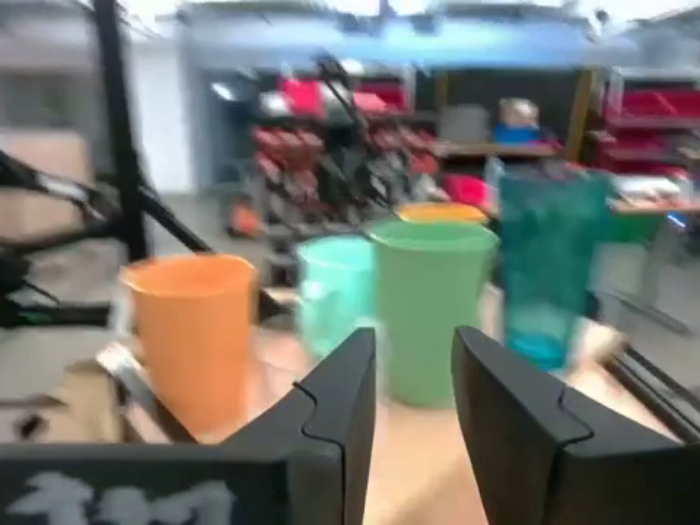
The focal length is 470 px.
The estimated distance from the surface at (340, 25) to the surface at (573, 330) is 497.9 cm.
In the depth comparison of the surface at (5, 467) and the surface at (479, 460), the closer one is the surface at (5, 467).
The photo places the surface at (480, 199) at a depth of 253.5 cm.
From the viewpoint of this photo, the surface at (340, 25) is 472.6 cm away.
